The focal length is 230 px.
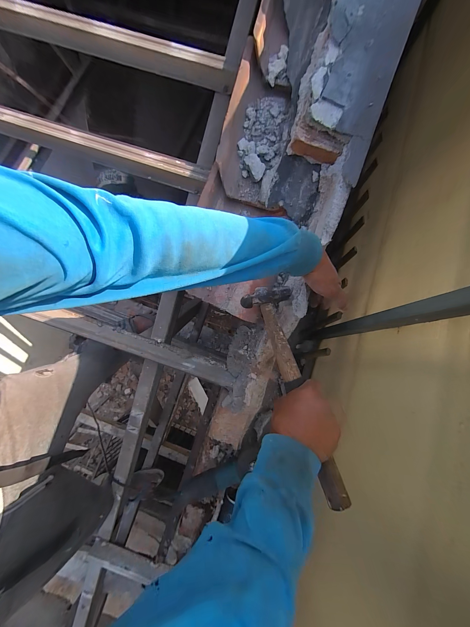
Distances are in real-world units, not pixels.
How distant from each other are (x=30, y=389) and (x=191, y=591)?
1.695 ft

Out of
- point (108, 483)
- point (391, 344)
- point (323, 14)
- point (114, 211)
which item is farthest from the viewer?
point (391, 344)

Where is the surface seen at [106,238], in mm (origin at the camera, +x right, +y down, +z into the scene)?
(-108, -63, 192)

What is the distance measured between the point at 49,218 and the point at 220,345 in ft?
4.135

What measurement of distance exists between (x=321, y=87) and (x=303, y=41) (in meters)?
0.184

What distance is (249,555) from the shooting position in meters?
0.205

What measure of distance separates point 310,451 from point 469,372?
0.817m

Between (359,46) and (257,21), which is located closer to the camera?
(359,46)

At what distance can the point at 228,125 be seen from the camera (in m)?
0.470

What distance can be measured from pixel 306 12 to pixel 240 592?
0.818 metres

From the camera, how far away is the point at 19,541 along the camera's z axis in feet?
1.393

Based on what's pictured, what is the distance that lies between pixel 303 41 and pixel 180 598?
79.2cm

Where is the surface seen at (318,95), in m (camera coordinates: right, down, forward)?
(0.125, -0.328, 0.346)

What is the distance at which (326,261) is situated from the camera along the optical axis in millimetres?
337

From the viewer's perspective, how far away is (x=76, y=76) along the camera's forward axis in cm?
151.1

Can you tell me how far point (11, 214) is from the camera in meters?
0.160

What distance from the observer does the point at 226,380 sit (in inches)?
22.53

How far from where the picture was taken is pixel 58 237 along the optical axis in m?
0.179

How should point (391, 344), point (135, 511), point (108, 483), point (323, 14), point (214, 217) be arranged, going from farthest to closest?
point (135, 511) → point (391, 344) → point (108, 483) → point (323, 14) → point (214, 217)

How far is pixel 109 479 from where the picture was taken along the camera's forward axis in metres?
0.705

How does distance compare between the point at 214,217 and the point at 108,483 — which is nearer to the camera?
the point at 214,217

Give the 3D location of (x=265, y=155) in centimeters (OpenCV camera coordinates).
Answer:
(6.2, -32.1, 46.4)

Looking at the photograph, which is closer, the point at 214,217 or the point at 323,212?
the point at 214,217
